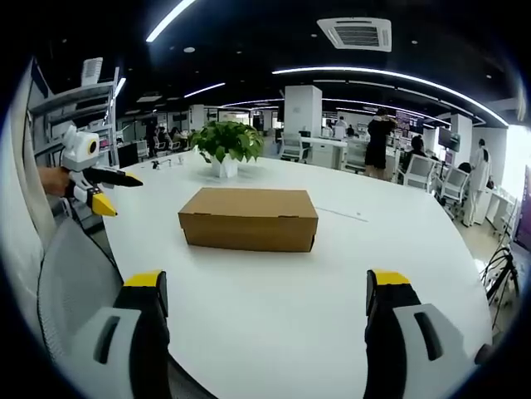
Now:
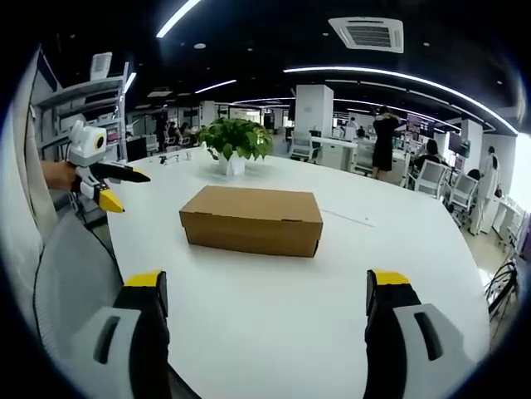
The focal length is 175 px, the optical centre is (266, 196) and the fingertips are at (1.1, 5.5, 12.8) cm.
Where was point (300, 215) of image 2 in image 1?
[296, 212]
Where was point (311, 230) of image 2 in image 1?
[307, 226]
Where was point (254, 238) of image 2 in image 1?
[252, 236]
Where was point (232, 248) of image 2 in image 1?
[230, 246]
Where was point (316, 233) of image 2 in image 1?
[312, 228]
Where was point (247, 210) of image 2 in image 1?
[244, 209]
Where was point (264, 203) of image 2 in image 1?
[260, 202]
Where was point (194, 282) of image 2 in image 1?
[195, 281]
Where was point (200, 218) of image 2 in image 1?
[199, 218]
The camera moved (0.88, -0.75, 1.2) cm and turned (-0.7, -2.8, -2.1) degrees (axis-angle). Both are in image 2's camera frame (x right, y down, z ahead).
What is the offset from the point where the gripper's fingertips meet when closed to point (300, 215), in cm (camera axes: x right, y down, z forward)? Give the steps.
Same point in image 1: (296, 212)
Lens distortion: small
With the camera's turn undone = (296, 212) rotated by (0.7, 2.8, 2.1) degrees = (304, 211)
Parallax in x = 304 - 300 = 4 px, too small to triangulate
Estimated depth: about 34.3 cm
Right of the camera: about 6.9 cm
Down from the camera: about 3.8 cm
Offset = (right, down, depth) - fingertips = (6.9, 3.8, 34.3) - (1.1, 5.5, 12.8) = (5.8, -1.7, 21.5) cm
Between the fingers? no
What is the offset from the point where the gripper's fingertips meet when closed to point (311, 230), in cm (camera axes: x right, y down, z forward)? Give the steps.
Same point in image 1: (307, 226)
Lens distortion: small
With the camera's turn undone = (307, 226) rotated by (0.7, 2.8, 2.1) degrees = (315, 226)
Parallax in x = 315 - 311 = 4 px, too small to triangulate
Estimated depth: about 32.6 cm
Right of the camera: about 8.7 cm
Down from the camera: about 6.6 cm
Offset = (right, down, depth) - fingertips = (8.7, 6.6, 32.6) - (1.1, 5.5, 12.8) = (7.6, 1.1, 19.8) cm
Between the fingers? no
